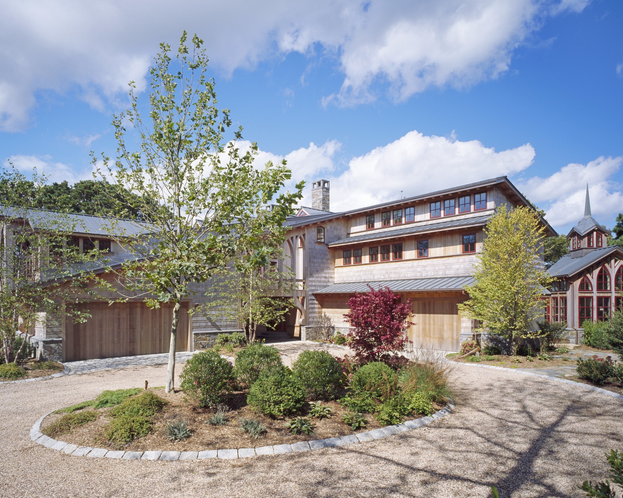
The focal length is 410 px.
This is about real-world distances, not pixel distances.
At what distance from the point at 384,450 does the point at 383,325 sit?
3761 millimetres

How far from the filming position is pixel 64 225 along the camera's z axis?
14.5 metres

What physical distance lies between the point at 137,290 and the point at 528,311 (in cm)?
1607

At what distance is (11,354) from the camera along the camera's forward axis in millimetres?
14272

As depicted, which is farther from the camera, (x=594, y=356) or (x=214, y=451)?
(x=594, y=356)

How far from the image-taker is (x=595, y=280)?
22653 mm

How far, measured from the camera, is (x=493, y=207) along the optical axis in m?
18.6

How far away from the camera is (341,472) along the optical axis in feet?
18.2

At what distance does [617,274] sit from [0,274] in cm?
2932

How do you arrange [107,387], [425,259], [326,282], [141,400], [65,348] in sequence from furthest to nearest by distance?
[326,282], [425,259], [65,348], [107,387], [141,400]

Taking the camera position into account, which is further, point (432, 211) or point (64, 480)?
point (432, 211)

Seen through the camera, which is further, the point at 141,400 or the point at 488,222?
the point at 488,222

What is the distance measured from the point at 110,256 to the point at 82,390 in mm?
10168

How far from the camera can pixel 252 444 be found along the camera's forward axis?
6436 mm

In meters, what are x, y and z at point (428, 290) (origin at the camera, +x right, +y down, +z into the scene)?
(5.21, 1.85, 18.04)

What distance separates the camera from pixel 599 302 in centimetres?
2279

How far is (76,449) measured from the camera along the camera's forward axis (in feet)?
21.1

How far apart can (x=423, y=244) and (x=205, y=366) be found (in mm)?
15199

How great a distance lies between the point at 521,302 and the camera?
598 inches

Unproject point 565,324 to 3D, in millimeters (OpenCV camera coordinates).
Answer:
(13244, 3935, 21033)

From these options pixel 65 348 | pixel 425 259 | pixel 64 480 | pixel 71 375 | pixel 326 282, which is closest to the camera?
pixel 64 480

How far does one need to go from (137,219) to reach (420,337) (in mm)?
14931

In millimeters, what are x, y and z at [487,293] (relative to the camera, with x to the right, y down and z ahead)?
(6664, 1689, 15319)
